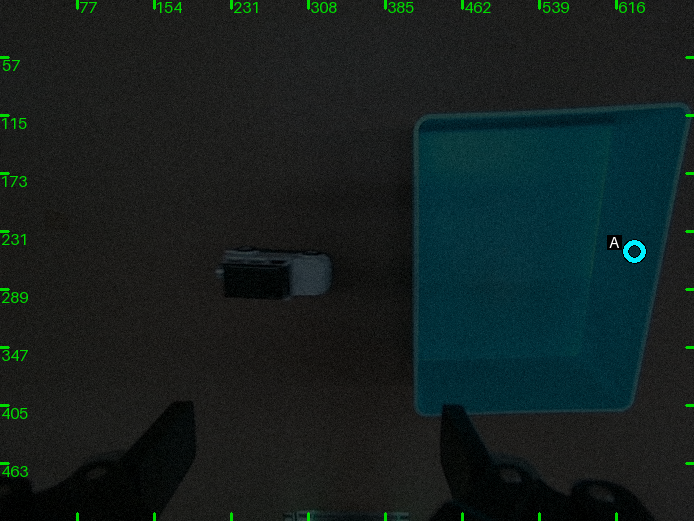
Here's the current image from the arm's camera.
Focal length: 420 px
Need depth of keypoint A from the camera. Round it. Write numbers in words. Seventeen inches
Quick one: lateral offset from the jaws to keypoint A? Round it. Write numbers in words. Right: twelve inches
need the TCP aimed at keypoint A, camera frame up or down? Up
